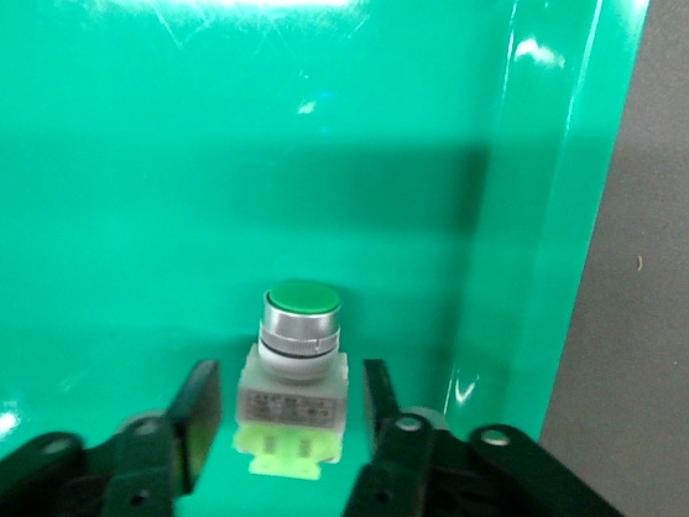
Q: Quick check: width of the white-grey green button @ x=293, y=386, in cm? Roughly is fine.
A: About 4 centimetres across.
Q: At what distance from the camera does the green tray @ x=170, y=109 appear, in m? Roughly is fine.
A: I'd say 0.16 metres.
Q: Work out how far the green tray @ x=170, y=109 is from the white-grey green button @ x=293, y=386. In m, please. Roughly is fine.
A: It's about 0.10 metres.
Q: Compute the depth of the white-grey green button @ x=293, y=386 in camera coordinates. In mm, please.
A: Estimated at 154 millimetres.
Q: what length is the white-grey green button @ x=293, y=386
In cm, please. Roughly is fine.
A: Approximately 7 centimetres.
